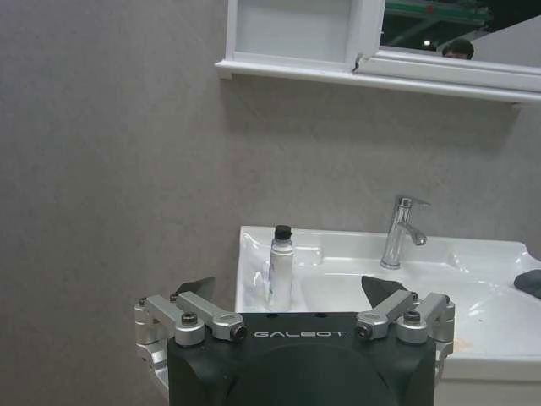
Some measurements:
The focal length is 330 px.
What distance separates point 460,234 from the camera?
a. 55 centimetres b. 277 centimetres c. 161 centimetres d. 94 centimetres
Answer:
d.
What distance separates point 9,41 from the camera?
a. 113 centimetres b. 75 centimetres
Answer:
b.
What distance separates point 267,159 from the camera?
a. 85 centimetres b. 42 centimetres c. 20 centimetres
Answer:
a.
What distance separates point 229,26 from the camera?
a. 45 centimetres b. 104 centimetres c. 69 centimetres
Answer:
c.
What distance separates point 488,327 from the camera?
a. 78 centimetres b. 124 centimetres
Answer:
a.
What distance separates point 449,102 from the camera?
a. 85 centimetres b. 16 centimetres c. 27 centimetres d. 48 centimetres
Answer:
a.
How far away does point 128,49 sit from the point where this was shot?
a. 77 centimetres b. 48 centimetres c. 125 centimetres
Answer:
a.
